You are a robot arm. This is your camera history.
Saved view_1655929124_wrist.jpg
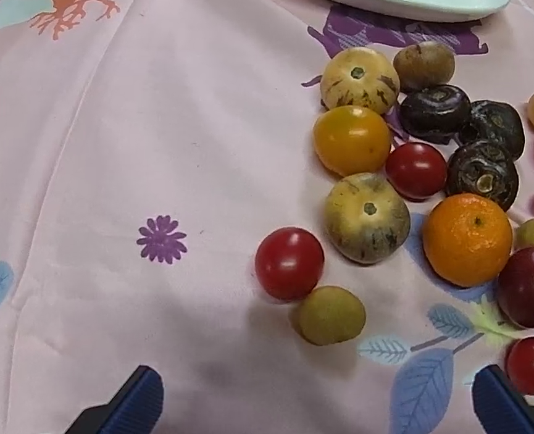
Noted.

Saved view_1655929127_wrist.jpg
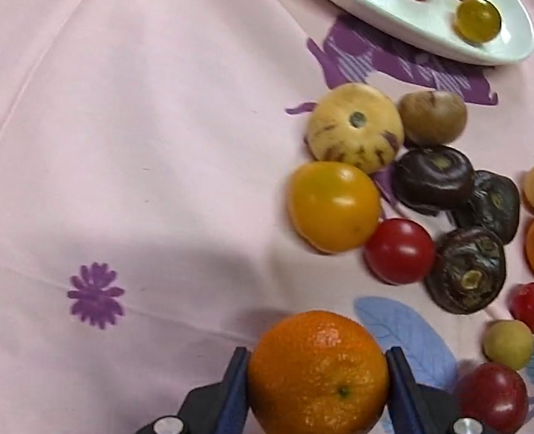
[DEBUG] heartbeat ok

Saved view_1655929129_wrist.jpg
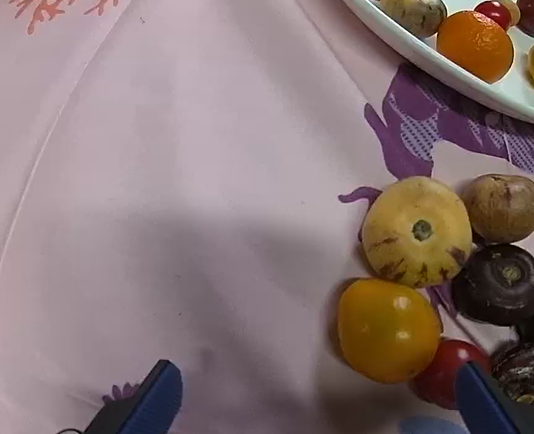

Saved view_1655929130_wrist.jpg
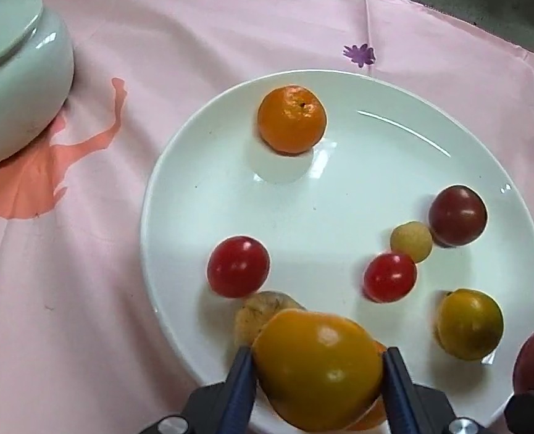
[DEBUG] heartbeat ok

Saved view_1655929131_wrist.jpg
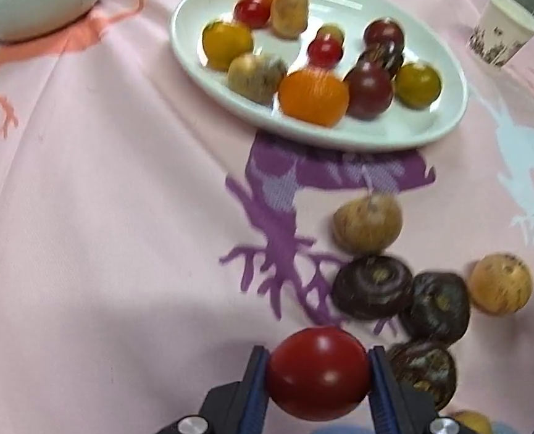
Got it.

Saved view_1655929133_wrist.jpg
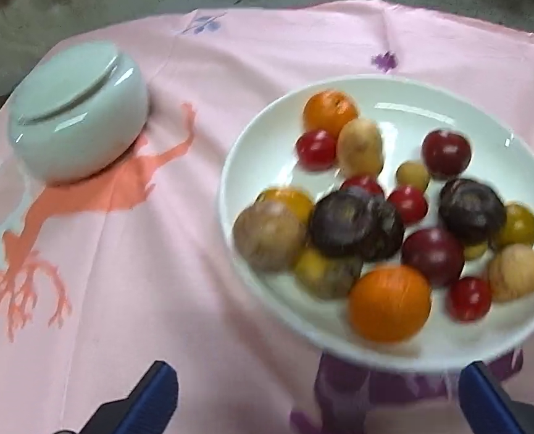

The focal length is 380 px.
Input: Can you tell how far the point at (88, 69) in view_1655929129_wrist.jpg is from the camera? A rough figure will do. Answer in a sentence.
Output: Measured from the camera, the point at (88, 69) in view_1655929129_wrist.jpg is 183 mm away.
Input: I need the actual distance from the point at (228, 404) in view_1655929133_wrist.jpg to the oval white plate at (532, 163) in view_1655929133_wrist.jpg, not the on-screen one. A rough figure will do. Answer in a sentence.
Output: In the real scene, the point at (228, 404) in view_1655929133_wrist.jpg and the oval white plate at (532, 163) in view_1655929133_wrist.jpg are separated by 295 mm, point to point.
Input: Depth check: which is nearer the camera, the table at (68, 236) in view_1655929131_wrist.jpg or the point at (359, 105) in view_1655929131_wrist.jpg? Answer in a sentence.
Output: Weighing the table at (68, 236) in view_1655929131_wrist.jpg against the point at (359, 105) in view_1655929131_wrist.jpg for camera distance, the nearer is the table at (68, 236) in view_1655929131_wrist.jpg.
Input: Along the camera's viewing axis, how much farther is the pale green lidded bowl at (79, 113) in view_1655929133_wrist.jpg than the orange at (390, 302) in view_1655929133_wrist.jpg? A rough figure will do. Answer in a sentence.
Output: Behind the orange at (390, 302) in view_1655929133_wrist.jpg, at a greater camera distance, sits the pale green lidded bowl at (79, 113) in view_1655929133_wrist.jpg, by 83 mm.
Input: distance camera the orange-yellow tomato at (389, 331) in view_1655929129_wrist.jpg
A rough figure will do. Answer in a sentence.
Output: Along the camera's viewing axis, the orange-yellow tomato at (389, 331) in view_1655929129_wrist.jpg is 125 mm out.
